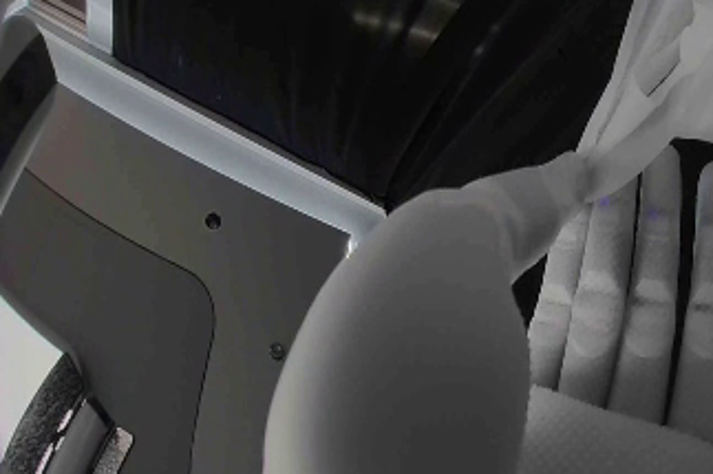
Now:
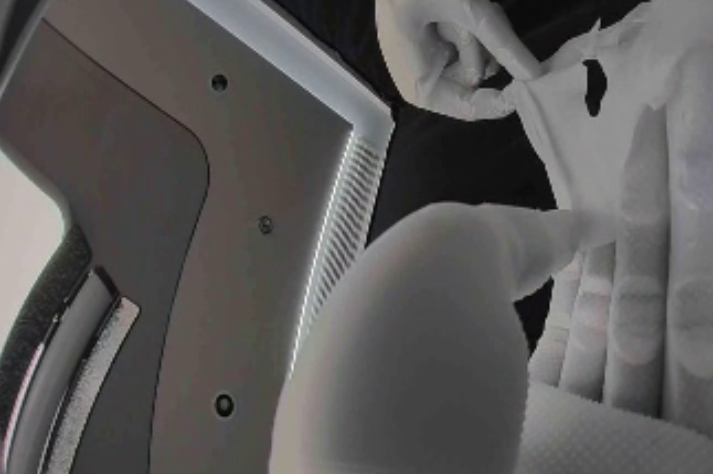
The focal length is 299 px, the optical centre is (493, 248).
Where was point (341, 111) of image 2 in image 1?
[335, 223]
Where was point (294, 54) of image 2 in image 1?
[281, 179]
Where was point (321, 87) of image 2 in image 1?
[312, 205]
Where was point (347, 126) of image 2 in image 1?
[344, 237]
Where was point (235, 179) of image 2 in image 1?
[240, 312]
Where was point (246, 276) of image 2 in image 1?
[264, 407]
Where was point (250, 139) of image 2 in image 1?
[250, 270]
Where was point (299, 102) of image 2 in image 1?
[293, 225]
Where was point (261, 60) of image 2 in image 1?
[250, 192]
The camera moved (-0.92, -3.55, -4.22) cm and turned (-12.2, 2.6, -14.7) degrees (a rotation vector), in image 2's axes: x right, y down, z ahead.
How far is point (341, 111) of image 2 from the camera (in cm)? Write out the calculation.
Same point in image 1: (335, 223)
Lens distortion: too large to triangulate
Depth: about 128.1 cm
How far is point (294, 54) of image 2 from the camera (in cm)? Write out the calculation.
Same point in image 1: (281, 179)
Lens distortion: too large to triangulate
Depth: about 108.9 cm
